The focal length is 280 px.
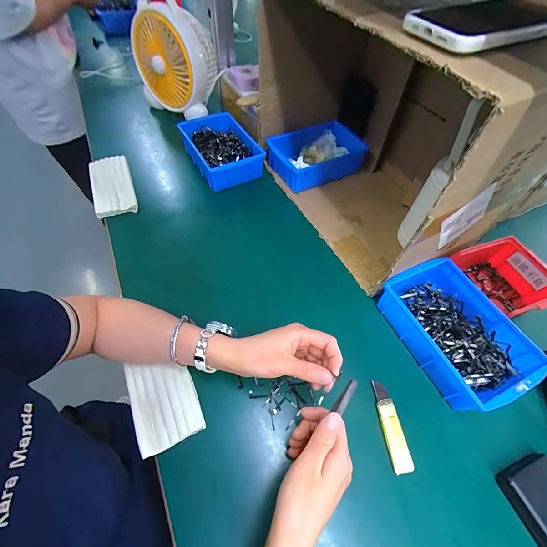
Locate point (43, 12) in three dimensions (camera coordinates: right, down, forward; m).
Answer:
(-0.915, -1.038, 1.100)

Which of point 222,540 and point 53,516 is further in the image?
point 222,540

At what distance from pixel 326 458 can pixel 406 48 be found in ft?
1.286

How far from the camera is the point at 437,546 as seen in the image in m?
0.308

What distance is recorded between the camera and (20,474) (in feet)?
0.631

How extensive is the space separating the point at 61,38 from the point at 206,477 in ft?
5.389

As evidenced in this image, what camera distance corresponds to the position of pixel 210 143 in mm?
644

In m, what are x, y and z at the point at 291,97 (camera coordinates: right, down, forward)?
(0.040, -0.390, 0.613)

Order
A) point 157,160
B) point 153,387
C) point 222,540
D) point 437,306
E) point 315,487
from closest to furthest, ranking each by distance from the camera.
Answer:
point 315,487, point 222,540, point 153,387, point 437,306, point 157,160

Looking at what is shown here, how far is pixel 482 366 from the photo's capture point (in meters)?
0.379

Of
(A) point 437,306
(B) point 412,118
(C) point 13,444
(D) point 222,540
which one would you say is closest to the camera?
(C) point 13,444

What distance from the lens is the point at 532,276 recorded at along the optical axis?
1.541ft

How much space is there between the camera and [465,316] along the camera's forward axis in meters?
0.447

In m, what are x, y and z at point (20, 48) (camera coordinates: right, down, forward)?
(-0.860, -0.766, 0.941)

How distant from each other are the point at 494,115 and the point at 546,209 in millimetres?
646

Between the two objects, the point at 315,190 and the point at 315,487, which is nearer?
the point at 315,487

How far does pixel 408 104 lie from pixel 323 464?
0.616 metres

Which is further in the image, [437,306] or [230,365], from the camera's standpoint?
[437,306]

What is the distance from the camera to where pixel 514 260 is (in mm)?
491

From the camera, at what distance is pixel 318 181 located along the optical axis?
2.039ft

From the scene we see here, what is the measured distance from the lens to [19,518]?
0.186 m

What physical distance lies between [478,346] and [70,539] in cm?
48.9

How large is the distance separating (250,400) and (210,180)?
1.467 ft
